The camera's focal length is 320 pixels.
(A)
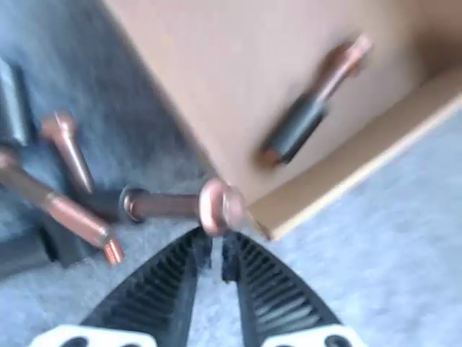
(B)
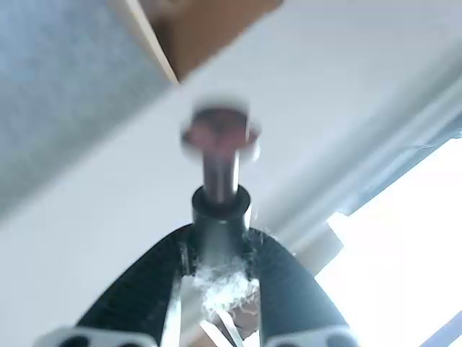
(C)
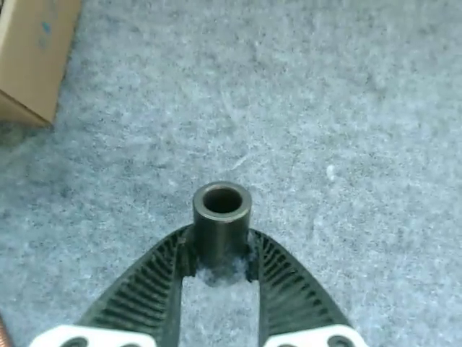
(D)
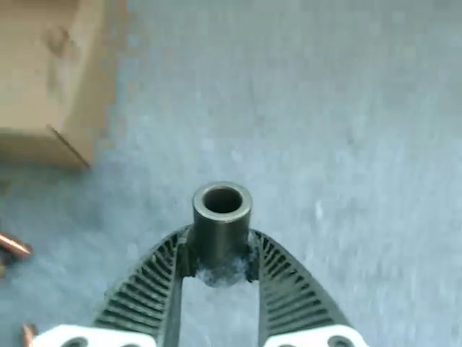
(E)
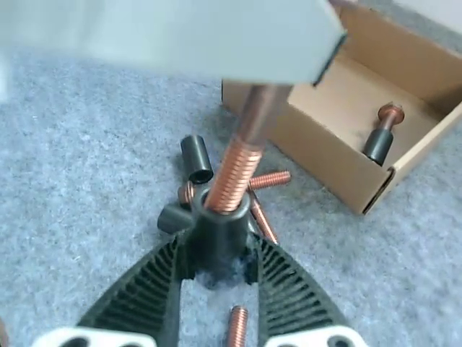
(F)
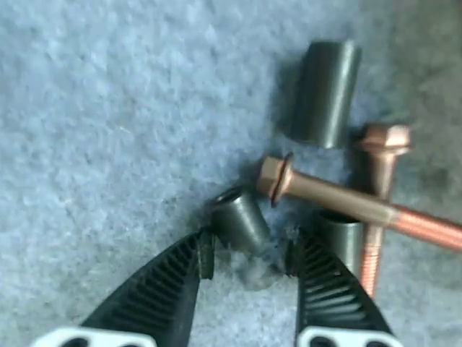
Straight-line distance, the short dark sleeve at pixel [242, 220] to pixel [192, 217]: 2.6 centimetres.
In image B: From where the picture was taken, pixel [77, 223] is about 40.9 centimetres away.
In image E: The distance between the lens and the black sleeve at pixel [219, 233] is 9.8 centimetres.
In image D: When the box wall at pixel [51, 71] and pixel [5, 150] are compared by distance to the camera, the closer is pixel [5, 150].
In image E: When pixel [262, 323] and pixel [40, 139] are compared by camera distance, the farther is pixel [40, 139].
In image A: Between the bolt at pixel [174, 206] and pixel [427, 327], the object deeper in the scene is pixel [427, 327].
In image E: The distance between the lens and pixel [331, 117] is 27.7 centimetres.
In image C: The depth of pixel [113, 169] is 18.8 centimetres.
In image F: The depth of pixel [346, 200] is 11.0 centimetres.
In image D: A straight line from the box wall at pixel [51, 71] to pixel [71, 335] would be 24.3 centimetres long.
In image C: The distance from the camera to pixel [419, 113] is 19.9 centimetres.
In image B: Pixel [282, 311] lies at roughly 8.6 centimetres from the camera.
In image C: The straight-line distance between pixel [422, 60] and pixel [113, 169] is 20.1 centimetres.
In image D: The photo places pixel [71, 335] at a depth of 7.1 centimetres.
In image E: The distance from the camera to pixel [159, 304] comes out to 8.6 centimetres.
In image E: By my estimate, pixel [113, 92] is 28.4 centimetres from the camera.
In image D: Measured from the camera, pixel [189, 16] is 28.1 centimetres away.
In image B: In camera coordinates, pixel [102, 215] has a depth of 41.2 centimetres.
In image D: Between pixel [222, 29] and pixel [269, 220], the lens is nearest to pixel [269, 220].
